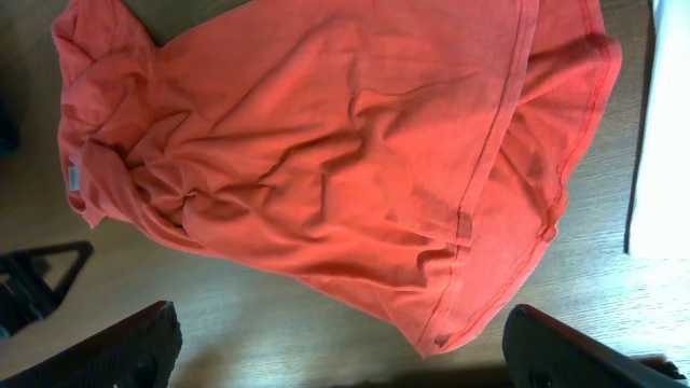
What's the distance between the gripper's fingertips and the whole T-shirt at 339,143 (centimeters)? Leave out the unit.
29.7
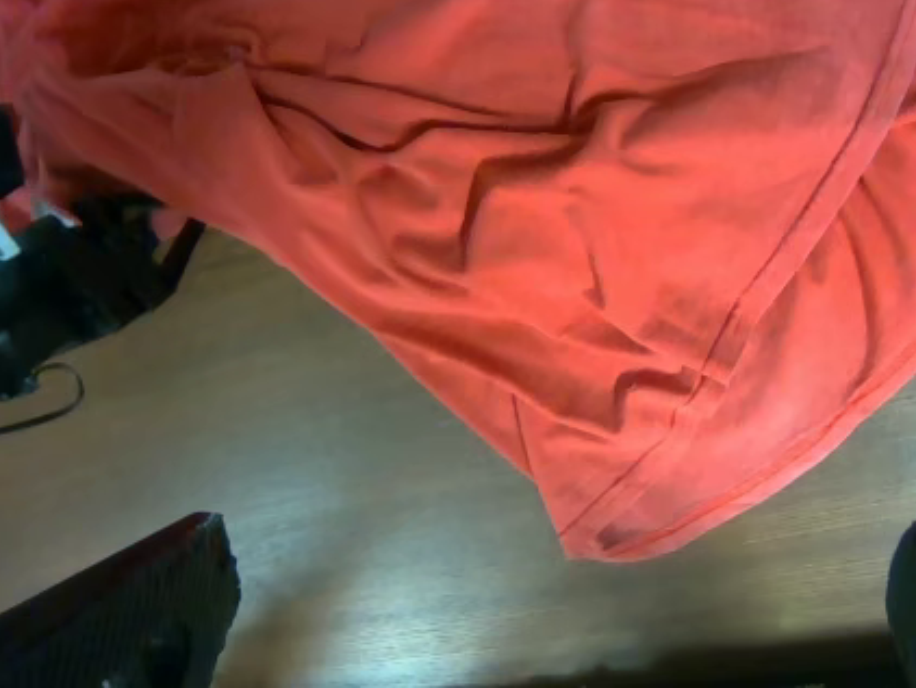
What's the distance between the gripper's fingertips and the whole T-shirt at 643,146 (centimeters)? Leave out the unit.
27.9
